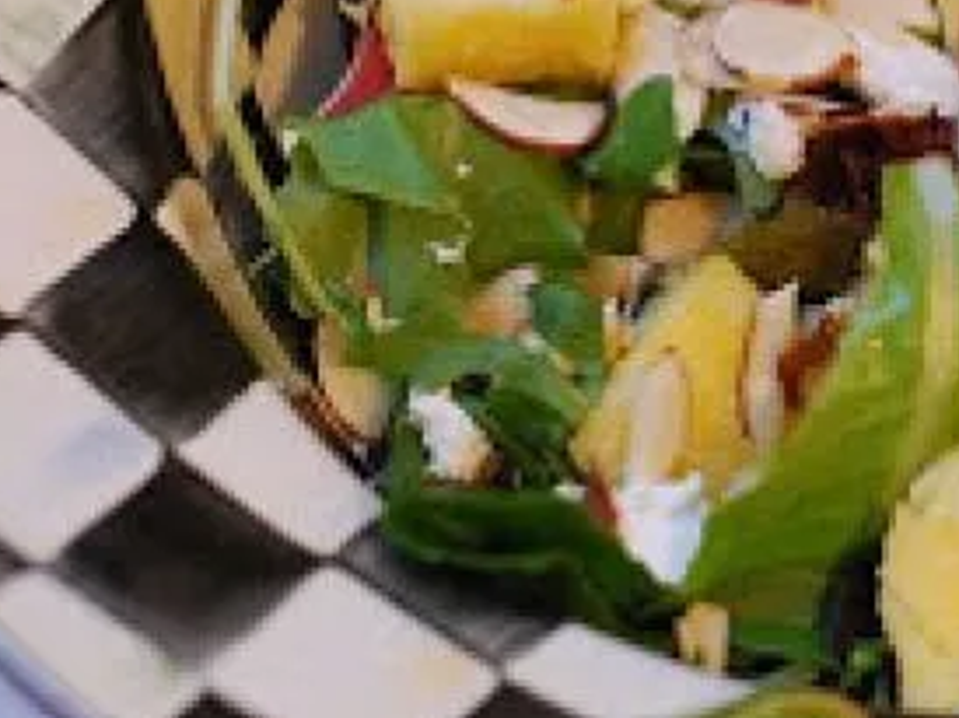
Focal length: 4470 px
From this vantage point, how far off is the sliced almond at pixel x=768, y=362? Answer in mm. Roughly is fine.
roughly 353 mm
